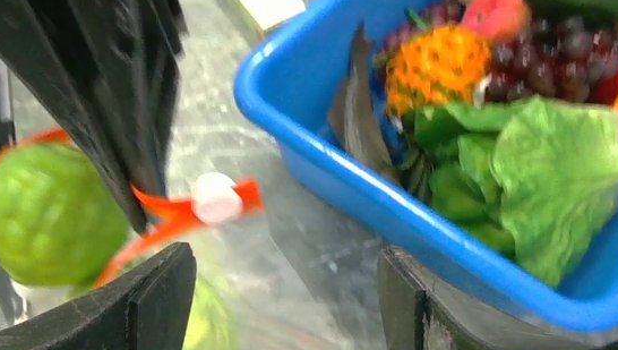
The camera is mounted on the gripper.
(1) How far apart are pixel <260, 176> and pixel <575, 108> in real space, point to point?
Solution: Just about 27.0 cm.
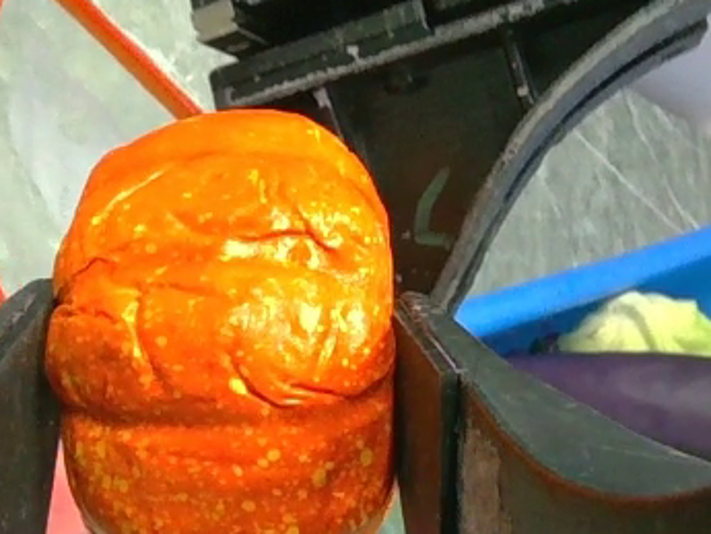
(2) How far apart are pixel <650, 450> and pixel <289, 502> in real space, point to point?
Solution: Just about 5.5 cm.
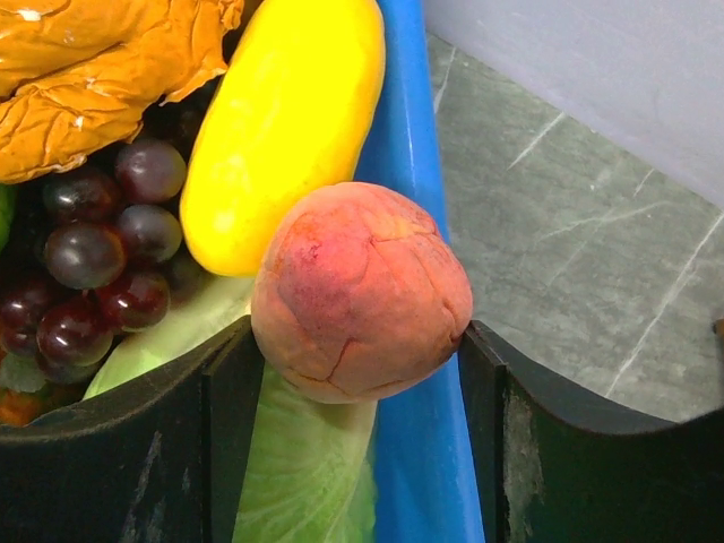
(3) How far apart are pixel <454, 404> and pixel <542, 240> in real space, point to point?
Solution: Just about 19.5 cm.
